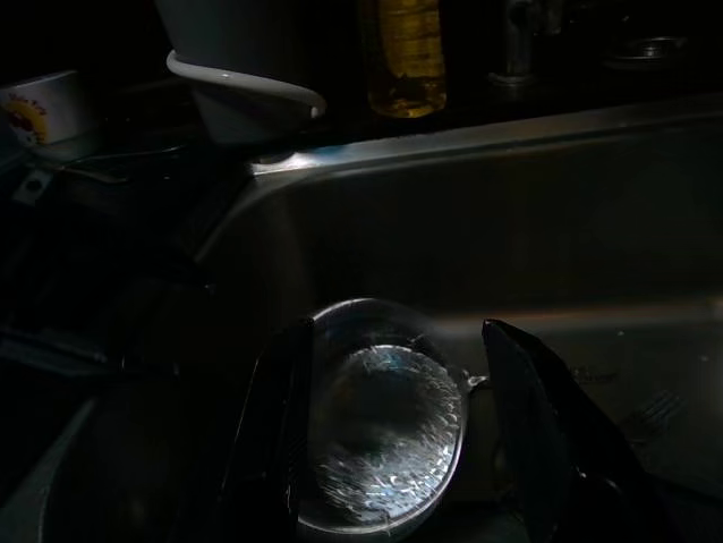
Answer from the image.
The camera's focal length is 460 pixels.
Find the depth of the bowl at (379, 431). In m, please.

That's 0.331 meters.

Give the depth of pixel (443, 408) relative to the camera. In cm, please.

Around 33.4 centimeters.

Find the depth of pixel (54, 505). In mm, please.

About 177 millimeters.

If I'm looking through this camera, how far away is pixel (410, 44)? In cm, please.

Looks like 36.3 centimeters.

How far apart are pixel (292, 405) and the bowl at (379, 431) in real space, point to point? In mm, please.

My estimate is 268 millimeters.

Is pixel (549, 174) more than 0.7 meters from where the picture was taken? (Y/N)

N.

